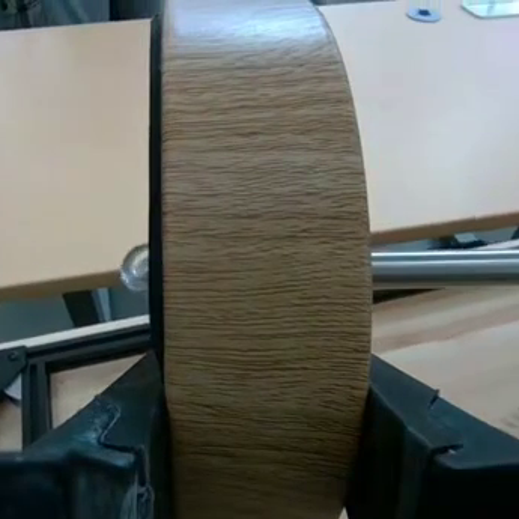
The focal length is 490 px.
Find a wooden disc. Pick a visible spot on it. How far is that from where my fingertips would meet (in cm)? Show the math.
Where the fingertips would meet: pixel (259, 360), depth ≈ 11.0 cm
Wooden disc: pixel (265, 200), depth ≈ 8.4 cm
Forward = object depth − fingertip depth = 8.4 − 11.0 = -2.6 cm
Right of the fingertips ≈ -0.1 cm
Down from the fingertips ≈ -3.2 cm
Straight-line distance = √(forward² + right² + down²) = √((-2.6)² + (-0.1)² + (-3.2)²) = 4.1 cm
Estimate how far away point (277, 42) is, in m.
0.094
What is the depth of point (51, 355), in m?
0.430
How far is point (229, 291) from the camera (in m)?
0.082
